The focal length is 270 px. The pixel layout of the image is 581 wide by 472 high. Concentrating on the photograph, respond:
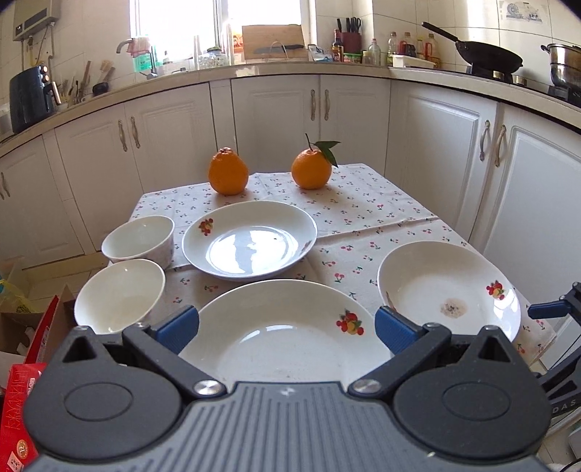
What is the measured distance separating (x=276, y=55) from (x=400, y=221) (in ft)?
4.33

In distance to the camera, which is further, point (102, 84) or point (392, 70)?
point (102, 84)

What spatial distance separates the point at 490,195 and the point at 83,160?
1.64m

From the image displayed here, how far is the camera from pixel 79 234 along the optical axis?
109.2 centimetres

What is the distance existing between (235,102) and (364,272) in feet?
3.17

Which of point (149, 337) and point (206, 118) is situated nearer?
point (149, 337)

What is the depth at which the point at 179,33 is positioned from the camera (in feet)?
3.75

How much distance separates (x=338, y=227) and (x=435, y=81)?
0.82 metres

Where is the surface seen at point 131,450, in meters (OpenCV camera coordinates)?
(-0.031, 0.041, 0.035)

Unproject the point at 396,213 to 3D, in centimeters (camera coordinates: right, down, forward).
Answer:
(19.2, -5.4, 45.2)

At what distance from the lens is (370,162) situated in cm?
131.8

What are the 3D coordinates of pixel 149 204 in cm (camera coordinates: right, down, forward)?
(-29.5, -8.5, 52.1)

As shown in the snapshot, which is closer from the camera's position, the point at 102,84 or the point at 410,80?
the point at 410,80

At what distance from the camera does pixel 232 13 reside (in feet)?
3.81

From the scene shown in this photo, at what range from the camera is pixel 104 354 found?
67 mm

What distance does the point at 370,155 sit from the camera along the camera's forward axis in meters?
1.29

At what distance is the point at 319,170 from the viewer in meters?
0.51

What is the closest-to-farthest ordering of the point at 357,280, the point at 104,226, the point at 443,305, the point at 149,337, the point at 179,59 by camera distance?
the point at 149,337 → the point at 443,305 → the point at 357,280 → the point at 104,226 → the point at 179,59

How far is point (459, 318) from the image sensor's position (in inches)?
9.87

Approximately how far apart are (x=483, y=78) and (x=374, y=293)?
810 millimetres

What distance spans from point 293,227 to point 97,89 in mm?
1526

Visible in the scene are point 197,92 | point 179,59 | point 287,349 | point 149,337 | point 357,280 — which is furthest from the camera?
point 179,59

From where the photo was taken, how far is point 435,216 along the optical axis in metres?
0.45
